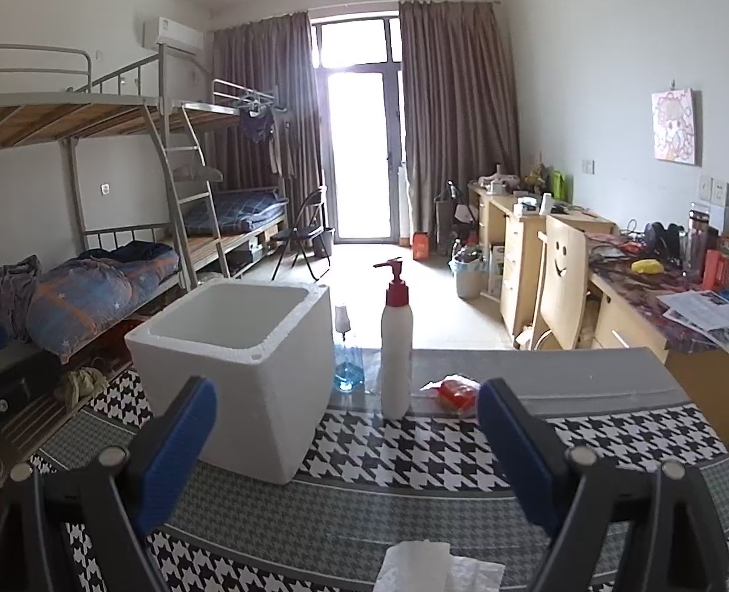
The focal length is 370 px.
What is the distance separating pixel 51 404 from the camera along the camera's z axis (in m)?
1.238

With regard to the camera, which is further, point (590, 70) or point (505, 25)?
point (505, 25)

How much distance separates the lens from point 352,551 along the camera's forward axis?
0.874ft

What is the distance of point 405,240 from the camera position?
398.9 cm

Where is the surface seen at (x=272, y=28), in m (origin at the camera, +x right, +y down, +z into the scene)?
(-0.989, -2.980, 3.135)

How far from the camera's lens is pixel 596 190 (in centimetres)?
177.7

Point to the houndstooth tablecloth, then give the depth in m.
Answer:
[434, 447], 0.388 m

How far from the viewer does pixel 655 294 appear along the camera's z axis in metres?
0.723

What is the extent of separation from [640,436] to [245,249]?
3.257 metres

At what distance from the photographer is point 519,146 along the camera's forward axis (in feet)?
10.827

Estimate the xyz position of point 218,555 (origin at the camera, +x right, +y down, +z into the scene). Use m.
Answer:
(-0.129, 0.241, 0.251)

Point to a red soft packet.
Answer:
(455, 391)

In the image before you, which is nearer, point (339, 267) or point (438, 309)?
point (438, 309)

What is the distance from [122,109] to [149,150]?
5.045 feet

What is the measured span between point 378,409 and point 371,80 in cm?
389.6

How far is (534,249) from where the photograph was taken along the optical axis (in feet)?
5.610

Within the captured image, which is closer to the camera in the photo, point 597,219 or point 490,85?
point 597,219

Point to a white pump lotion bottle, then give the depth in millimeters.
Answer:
(397, 353), 406 millimeters

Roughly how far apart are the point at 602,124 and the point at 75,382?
308.6 cm

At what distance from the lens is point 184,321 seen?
39.1 cm
